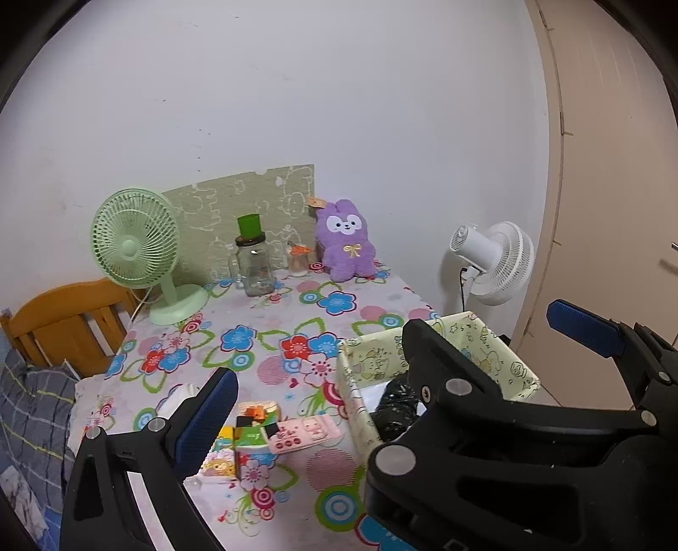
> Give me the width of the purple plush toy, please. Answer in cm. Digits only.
11.6
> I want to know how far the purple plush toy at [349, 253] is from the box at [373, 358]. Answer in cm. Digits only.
35.3
